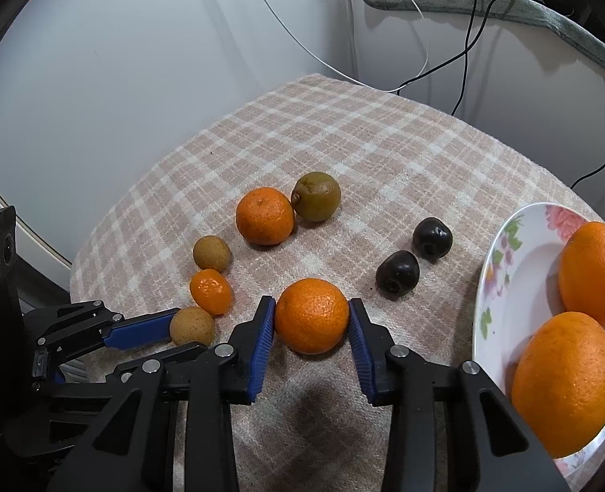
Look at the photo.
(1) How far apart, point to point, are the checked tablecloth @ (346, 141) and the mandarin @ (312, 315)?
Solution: Approximately 17 centimetres.
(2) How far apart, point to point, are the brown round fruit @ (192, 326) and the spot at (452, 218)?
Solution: Approximately 18 centimetres.
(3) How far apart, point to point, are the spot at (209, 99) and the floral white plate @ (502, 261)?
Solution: Approximately 36 centimetres.
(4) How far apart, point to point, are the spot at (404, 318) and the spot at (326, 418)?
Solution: Approximately 7 centimetres.
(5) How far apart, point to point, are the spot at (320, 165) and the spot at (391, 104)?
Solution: Approximately 14 centimetres.
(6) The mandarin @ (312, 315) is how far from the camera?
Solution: Approximately 10 centimetres.
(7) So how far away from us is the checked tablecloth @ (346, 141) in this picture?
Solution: Approximately 21 centimetres.
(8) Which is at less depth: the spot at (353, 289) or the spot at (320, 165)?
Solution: The spot at (353, 289).
